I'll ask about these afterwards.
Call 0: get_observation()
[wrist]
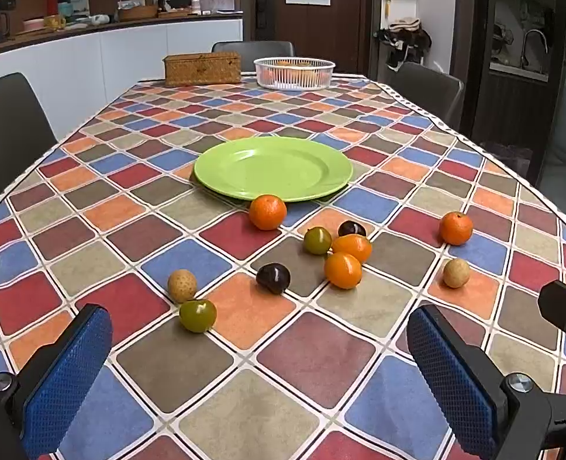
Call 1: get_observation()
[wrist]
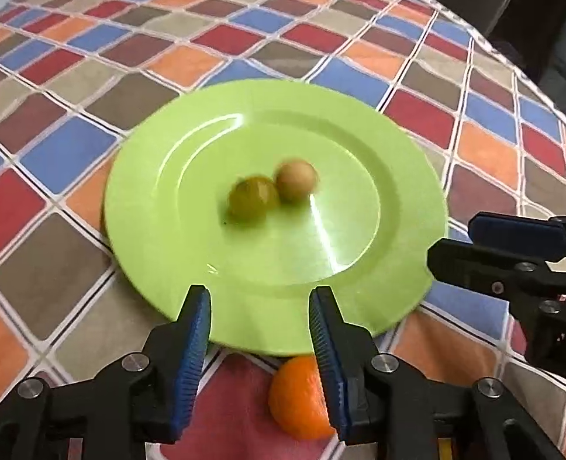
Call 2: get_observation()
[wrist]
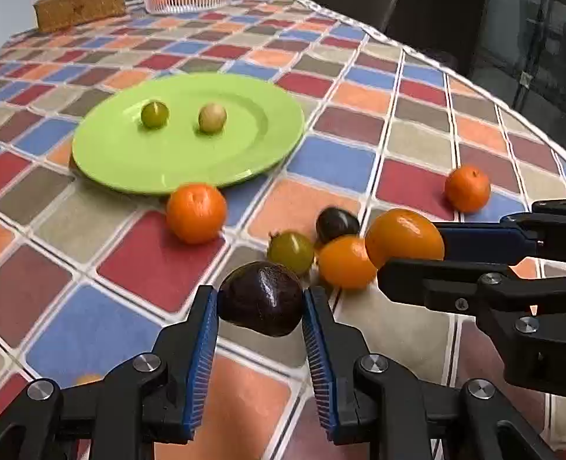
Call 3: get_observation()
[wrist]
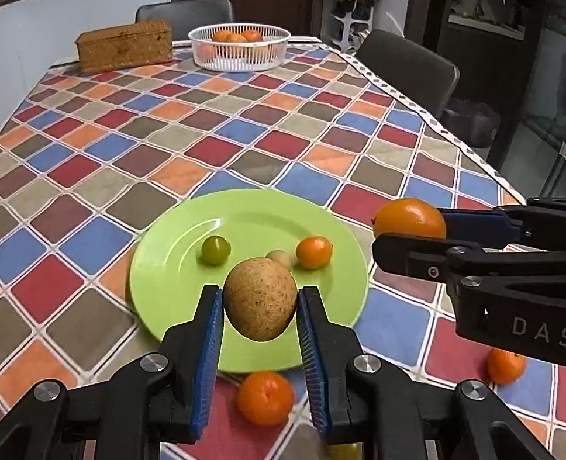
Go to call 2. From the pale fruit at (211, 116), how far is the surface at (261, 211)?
11.5 centimeters
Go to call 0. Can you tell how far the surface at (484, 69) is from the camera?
180.7 centimeters
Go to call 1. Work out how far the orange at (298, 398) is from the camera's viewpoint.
14.0 centimeters
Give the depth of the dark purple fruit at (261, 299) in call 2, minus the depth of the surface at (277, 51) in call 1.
-24.5 centimeters
